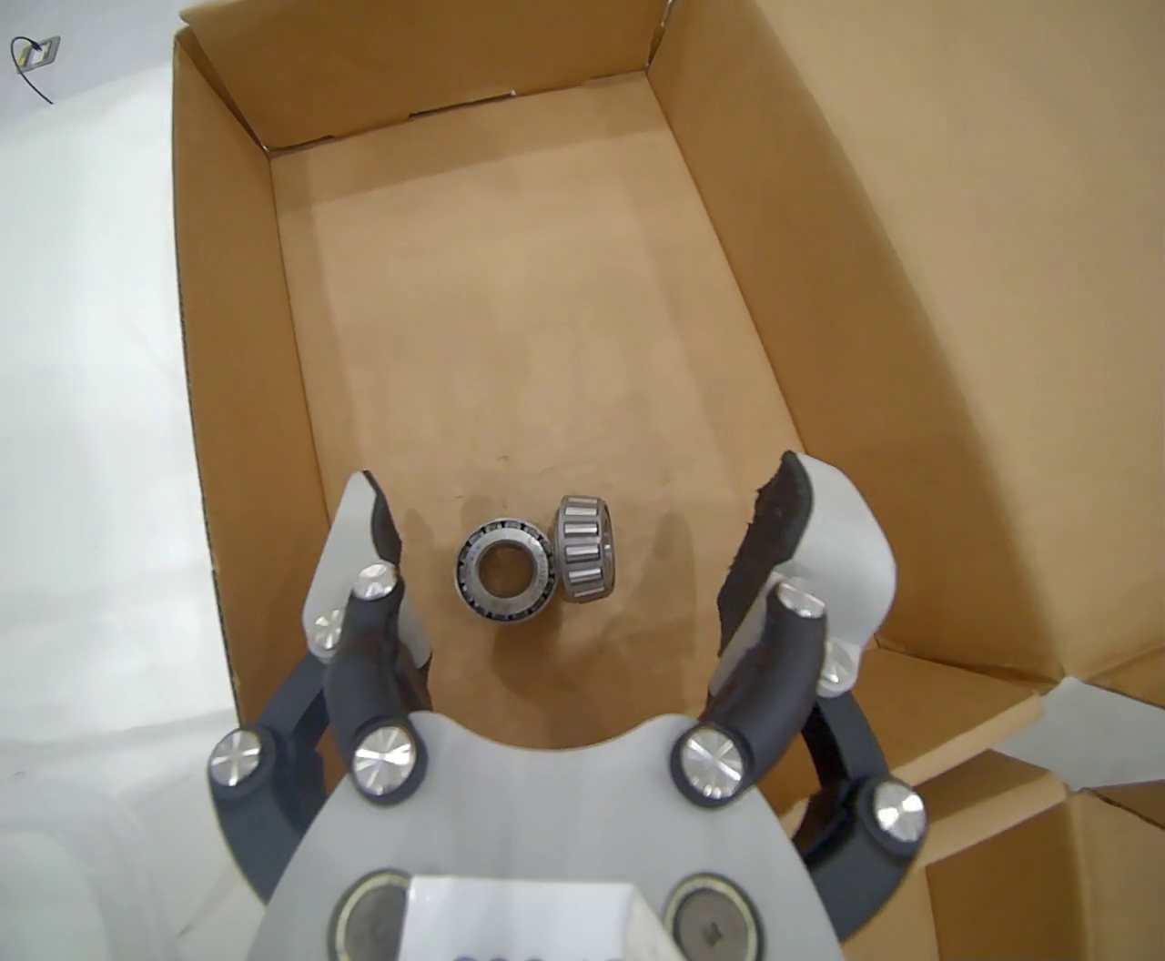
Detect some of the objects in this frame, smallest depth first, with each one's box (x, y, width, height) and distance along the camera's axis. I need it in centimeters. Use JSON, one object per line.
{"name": "metal roller bearing", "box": [555, 495, 60, 107], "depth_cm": 14.1}
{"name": "metal roller bearing", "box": [455, 518, 103, 104], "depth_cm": 15.5}
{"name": "brown cardboard box", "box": [174, 0, 991, 782], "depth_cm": 19.5}

